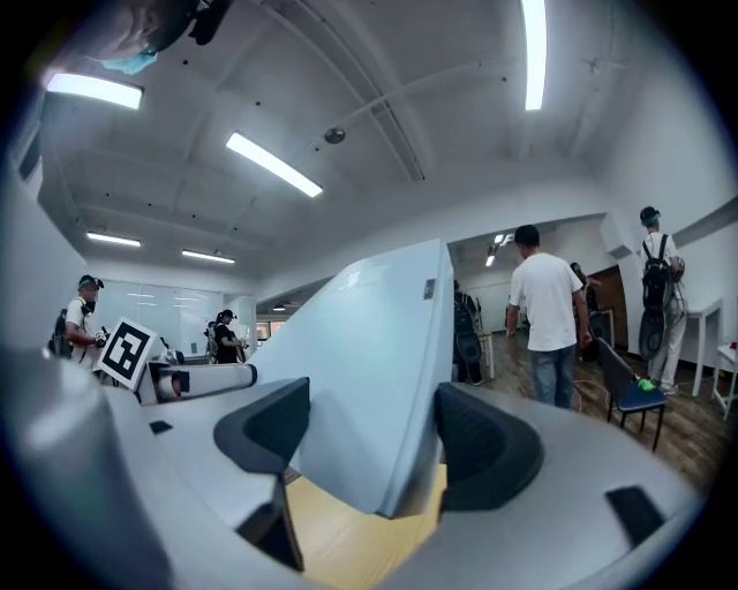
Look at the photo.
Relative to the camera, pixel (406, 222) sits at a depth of 2.815 meters.
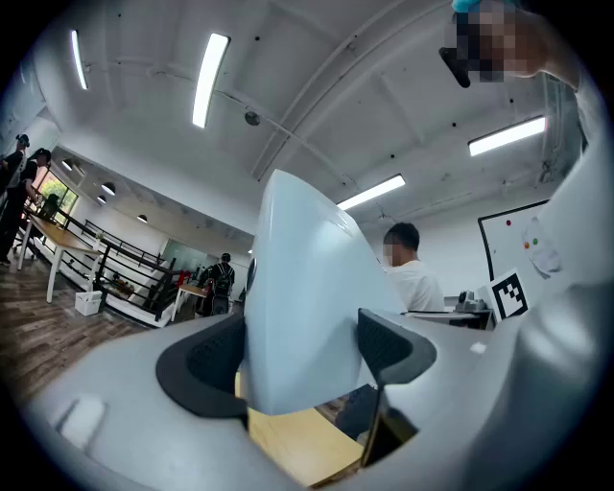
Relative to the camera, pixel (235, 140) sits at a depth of 2.435 meters.
